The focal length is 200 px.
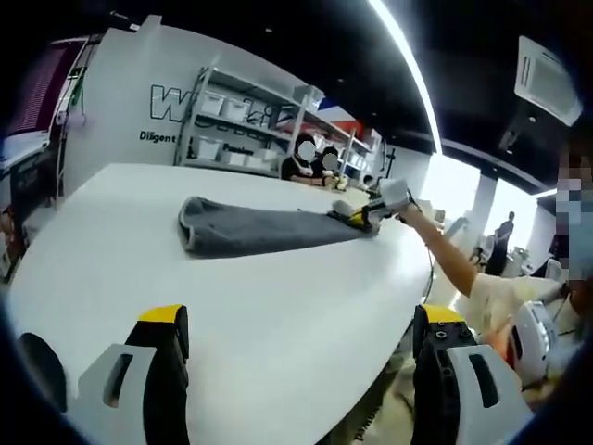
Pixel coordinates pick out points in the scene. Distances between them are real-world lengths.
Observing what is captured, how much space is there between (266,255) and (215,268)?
9.1 cm

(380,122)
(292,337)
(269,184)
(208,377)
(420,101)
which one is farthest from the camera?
(380,122)

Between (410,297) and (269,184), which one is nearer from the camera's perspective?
(410,297)

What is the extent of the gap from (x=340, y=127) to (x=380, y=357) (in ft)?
15.826

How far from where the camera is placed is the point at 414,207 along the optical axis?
0.462 meters

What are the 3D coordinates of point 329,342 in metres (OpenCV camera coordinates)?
(0.029, 0.115, 0.163)

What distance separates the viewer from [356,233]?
21.18 inches

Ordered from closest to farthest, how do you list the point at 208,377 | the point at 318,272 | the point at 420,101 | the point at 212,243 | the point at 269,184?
the point at 208,377 < the point at 212,243 < the point at 318,272 < the point at 269,184 < the point at 420,101

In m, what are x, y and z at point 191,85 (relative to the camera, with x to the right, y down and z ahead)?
(-1.443, -1.826, 1.843)

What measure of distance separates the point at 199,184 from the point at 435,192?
568.9 centimetres

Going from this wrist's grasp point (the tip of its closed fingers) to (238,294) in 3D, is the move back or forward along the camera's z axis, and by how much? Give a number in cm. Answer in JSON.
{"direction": "forward", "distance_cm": 7.2}

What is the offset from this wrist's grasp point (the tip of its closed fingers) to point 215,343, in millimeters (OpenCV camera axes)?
(-65, 47, 2)

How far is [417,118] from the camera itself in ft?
11.338

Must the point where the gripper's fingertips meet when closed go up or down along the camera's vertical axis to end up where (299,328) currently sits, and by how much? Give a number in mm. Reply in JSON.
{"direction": "down", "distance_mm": 53}

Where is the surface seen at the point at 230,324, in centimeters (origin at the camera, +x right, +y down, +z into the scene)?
(-6.2, 9.1, 15.2)

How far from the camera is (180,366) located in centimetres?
6.0

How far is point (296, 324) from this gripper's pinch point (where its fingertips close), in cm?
7.4

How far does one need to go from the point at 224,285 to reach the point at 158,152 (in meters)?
2.648

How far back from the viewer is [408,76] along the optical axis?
215.9 cm

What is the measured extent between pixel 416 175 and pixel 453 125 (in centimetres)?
206.6

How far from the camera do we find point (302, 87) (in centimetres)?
267.1

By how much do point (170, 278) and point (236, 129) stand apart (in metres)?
2.963

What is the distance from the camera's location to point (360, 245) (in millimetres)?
481

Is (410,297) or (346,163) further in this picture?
(346,163)

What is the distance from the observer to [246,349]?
0.132 meters

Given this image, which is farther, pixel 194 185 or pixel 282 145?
pixel 282 145

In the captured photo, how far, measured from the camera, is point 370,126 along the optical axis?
186.55 inches
